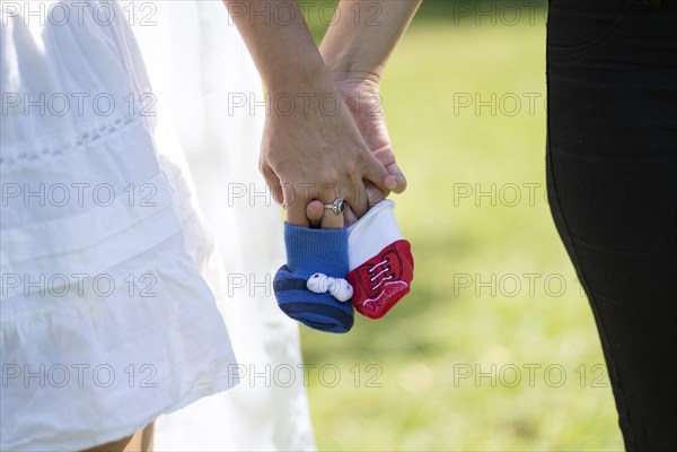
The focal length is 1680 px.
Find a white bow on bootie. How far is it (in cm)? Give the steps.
Position in the image: (331, 286)
Edge pixels: (308, 279), (352, 293)
Size in pixels = sqrt((352 - 308)**2 + (293 - 279)**2) = 46 px
True size ~ 3.6 cm
Distance from the camera = focal length * true size / size in pixels = 1680 * 3.6 / 46 = 131.5 cm
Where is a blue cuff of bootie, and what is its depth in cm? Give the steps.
Position in the image: (316, 251)
Edge pixels: (284, 242), (346, 259)
Size in pixels = sqrt((346 - 284)**2 + (259 - 242)**2) = 64 px
True size ~ 5.1 cm
Distance from the camera = focal length * true size / size in pixels = 1680 * 5.1 / 64 = 133.9 cm
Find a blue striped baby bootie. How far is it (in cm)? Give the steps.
Position in the image: (318, 270)
Edge pixels: (306, 227), (323, 330)
Size in pixels = sqrt((323 - 306)**2 + (330 - 227)**2) = 104 px
True size ~ 8.2 cm
Distance from the camera = focal length * true size / size in pixels = 1680 * 8.2 / 104 = 132.5 cm
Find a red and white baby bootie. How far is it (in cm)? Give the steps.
Position in the image: (378, 261)
Edge pixels: (378, 318), (379, 202)
Size in pixels = sqrt((379 - 378)**2 + (318 - 202)**2) = 116 px
True size ~ 9.2 cm
Distance from the camera = focal length * true size / size in pixels = 1680 * 9.2 / 116 = 133.2 cm
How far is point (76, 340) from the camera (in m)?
1.20
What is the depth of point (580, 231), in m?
1.30
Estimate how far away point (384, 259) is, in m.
1.34
